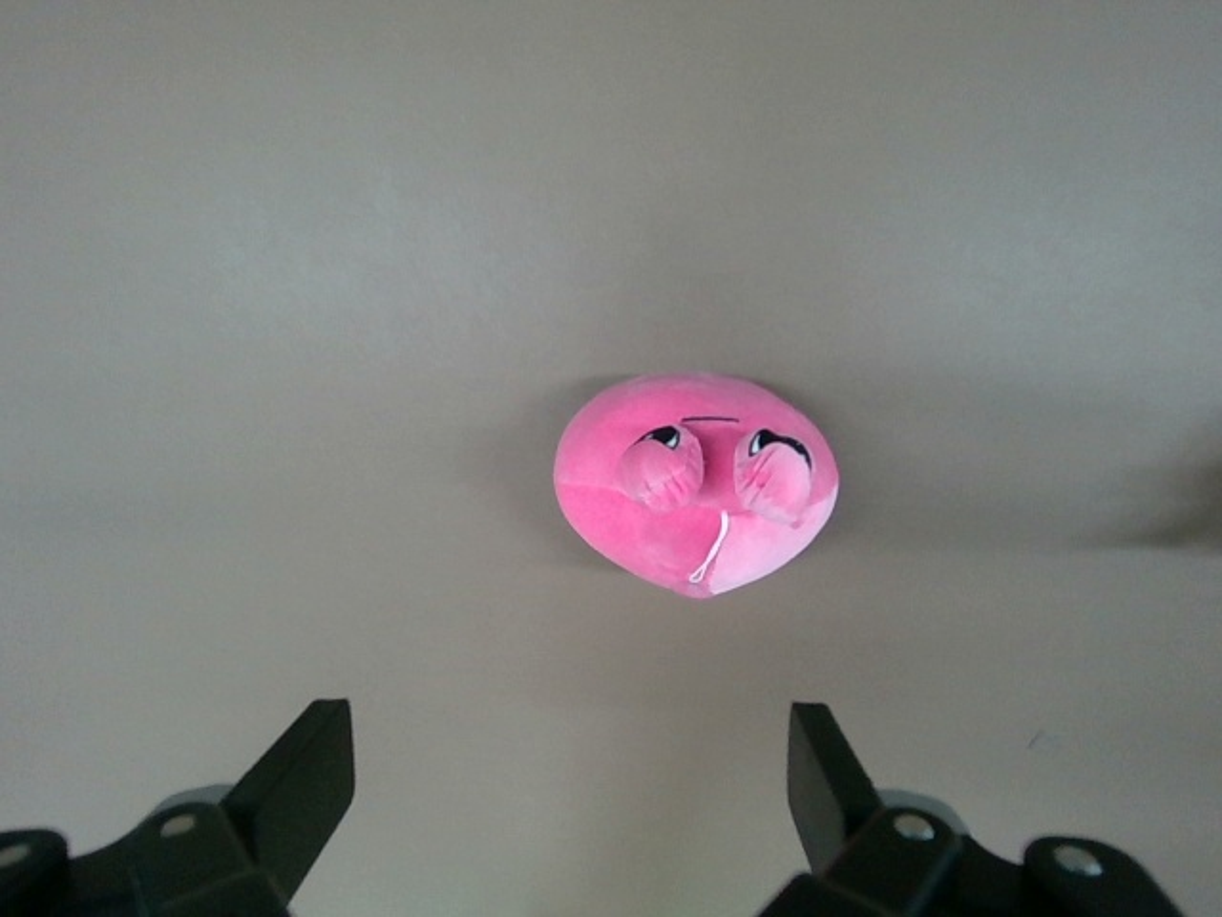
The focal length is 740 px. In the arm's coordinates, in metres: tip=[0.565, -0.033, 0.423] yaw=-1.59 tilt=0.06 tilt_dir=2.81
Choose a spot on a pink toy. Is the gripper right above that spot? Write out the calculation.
Pink toy: pixel (694, 478)
Going straight down, the gripper lands at: (610, 494)
Error right in the picture ~ 0.048 m
Error up in the picture ~ 0.019 m
Picture right, in the arm's axes = (cos(yaw), sin(yaw)) = (cos(-1.59), sin(-1.59)) = (-0.019, -1.000)
Picture up, in the arm's axes = (-sin(yaw), cos(yaw)) = (1.000, -0.019)
Move = error right * picture right + error up * picture up = 0.048 * (-0.019, -1.000) + 0.019 * (1.000, -0.019) = (0.018, -0.048) m
Target = tip + move = (0.565, -0.033) + (0.018, -0.048) = (0.583, -0.081) m
Distance to move = sqrt(0.018**2 + (-0.048)**2) = 0.051 m
Lined up (within 0.02 m)? 0.051 >= 0.02, so no
